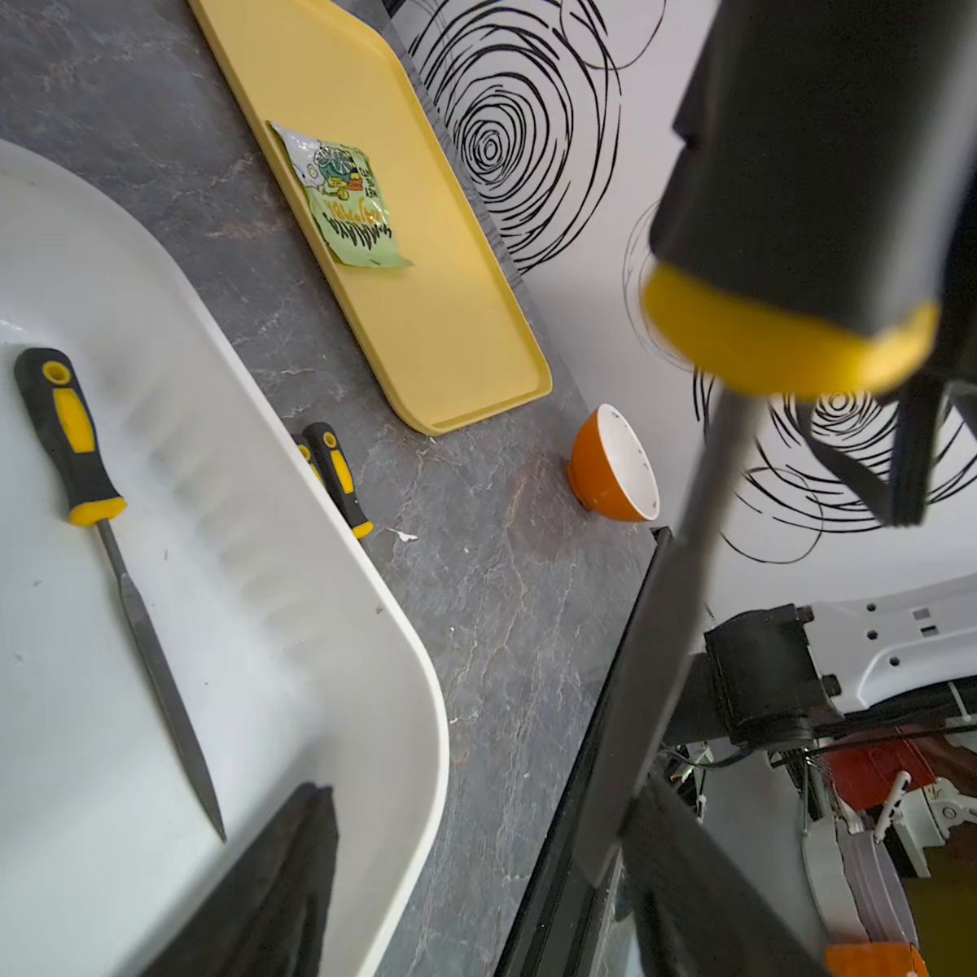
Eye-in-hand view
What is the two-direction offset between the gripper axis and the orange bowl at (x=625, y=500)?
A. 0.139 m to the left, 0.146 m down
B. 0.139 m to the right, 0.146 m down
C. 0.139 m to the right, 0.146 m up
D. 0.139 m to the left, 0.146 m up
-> B
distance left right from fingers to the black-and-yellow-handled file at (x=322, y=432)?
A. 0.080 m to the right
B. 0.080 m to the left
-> B
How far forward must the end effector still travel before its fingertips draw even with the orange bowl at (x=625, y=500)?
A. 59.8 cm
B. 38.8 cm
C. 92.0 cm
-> B
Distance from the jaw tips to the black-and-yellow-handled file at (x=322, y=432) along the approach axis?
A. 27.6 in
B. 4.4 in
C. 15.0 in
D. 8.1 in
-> D
